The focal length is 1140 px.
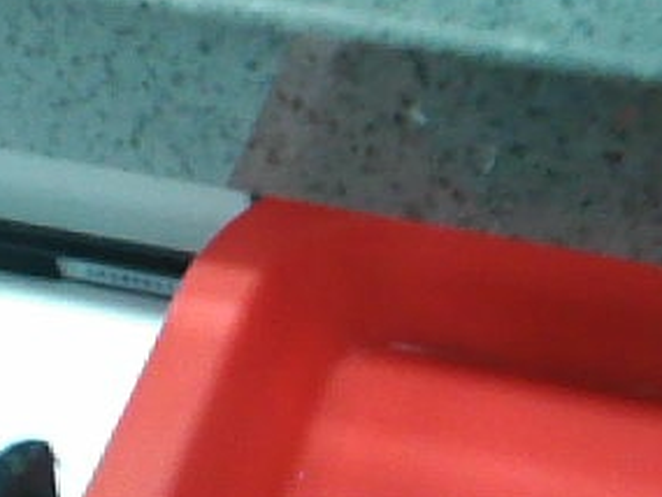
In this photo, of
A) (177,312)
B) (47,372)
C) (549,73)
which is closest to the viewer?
(549,73)

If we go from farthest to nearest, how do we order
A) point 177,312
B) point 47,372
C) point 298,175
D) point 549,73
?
point 47,372
point 177,312
point 298,175
point 549,73

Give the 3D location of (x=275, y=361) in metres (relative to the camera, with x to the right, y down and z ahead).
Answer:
(-0.010, 0.020, 0.207)

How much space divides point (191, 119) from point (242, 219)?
3.9 cm

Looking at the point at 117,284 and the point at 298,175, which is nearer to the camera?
the point at 298,175

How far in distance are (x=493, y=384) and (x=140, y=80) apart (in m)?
0.091

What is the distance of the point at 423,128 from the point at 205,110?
0.033 metres

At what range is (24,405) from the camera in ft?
0.756

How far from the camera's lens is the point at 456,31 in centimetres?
14.7

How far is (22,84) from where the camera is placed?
178mm

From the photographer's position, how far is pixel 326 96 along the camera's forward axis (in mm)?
160

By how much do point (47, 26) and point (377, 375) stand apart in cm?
9.3

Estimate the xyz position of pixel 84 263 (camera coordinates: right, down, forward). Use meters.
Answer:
(-0.052, 0.003, 0.244)

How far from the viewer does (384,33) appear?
0.148 metres

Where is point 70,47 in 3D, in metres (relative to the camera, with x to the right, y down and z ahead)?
(-0.038, -0.029, 0.167)

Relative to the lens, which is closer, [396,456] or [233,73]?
[233,73]

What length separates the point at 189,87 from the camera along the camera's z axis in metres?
0.167

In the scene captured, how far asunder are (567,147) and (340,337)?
77 millimetres

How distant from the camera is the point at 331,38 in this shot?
0.151m

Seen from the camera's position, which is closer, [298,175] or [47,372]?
[298,175]

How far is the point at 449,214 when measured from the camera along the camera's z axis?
17.2 centimetres

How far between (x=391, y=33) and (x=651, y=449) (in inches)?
3.96

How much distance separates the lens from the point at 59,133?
18.5 cm
